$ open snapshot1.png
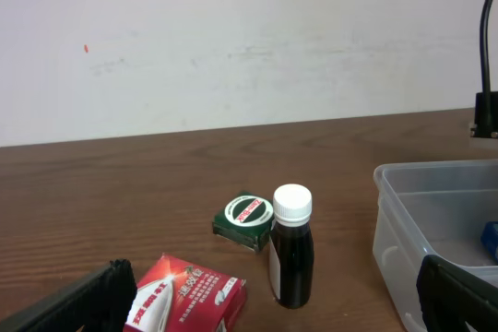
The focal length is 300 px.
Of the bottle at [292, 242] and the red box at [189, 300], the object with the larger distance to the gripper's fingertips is the red box.
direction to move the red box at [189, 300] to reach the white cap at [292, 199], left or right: right
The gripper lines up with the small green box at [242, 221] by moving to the left.
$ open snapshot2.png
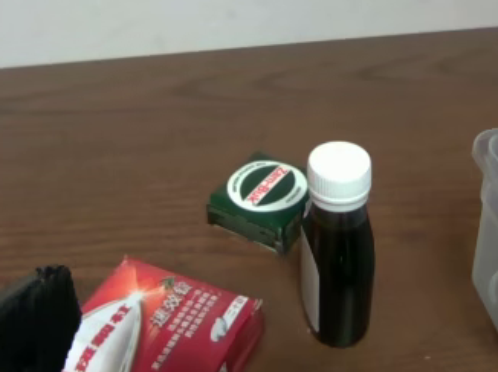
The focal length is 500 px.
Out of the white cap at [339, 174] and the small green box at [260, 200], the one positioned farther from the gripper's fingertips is the small green box.
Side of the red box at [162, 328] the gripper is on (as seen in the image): right
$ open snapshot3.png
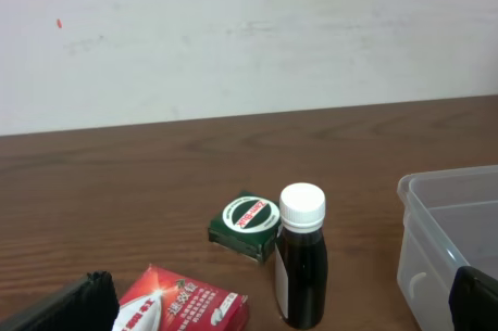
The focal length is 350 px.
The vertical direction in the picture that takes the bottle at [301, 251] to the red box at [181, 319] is down.
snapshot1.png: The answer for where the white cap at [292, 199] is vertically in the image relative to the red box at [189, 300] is up.
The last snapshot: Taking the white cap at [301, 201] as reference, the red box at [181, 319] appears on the left side in the photo.
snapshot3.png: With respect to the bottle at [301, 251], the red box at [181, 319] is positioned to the left in the frame.
